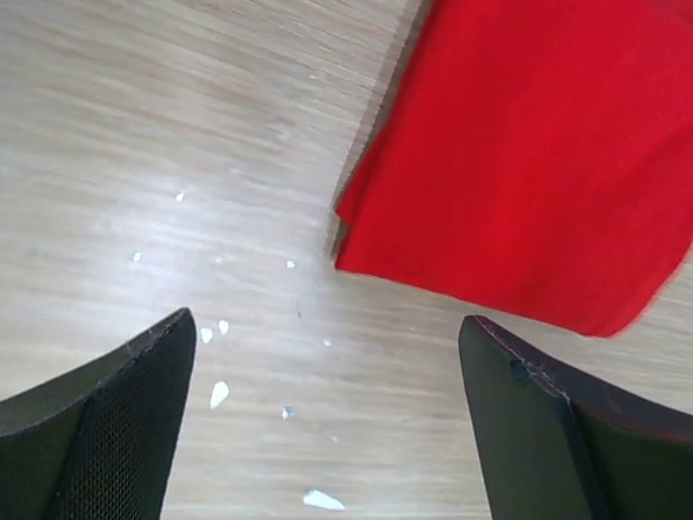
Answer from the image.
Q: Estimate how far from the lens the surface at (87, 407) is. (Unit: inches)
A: 3.3 inches
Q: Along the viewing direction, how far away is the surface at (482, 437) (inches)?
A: 5.1 inches
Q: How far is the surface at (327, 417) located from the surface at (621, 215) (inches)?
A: 8.9 inches
